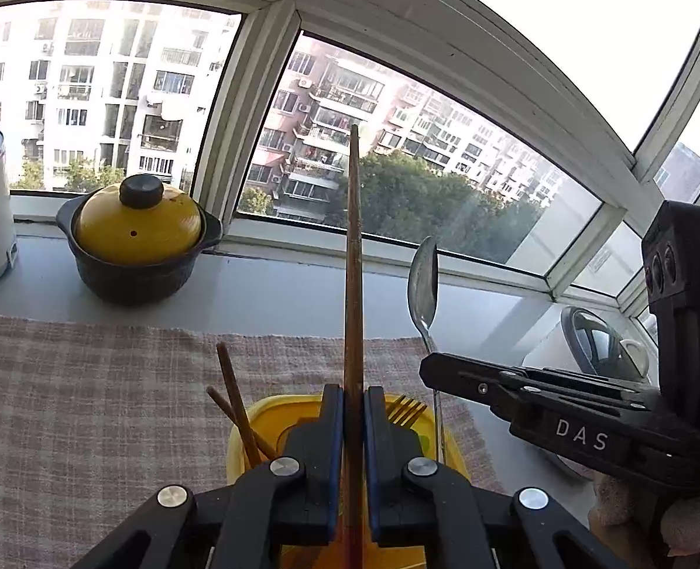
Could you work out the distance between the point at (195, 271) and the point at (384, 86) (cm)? ~35.8 centimetres
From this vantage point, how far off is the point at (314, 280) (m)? It's roughly 0.532 metres from the lens.
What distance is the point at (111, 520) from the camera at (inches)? Maybe 7.5 inches.
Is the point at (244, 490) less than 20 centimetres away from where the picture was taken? Yep
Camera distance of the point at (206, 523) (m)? About 0.060 metres from the camera.
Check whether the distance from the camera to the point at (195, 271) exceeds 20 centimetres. Yep
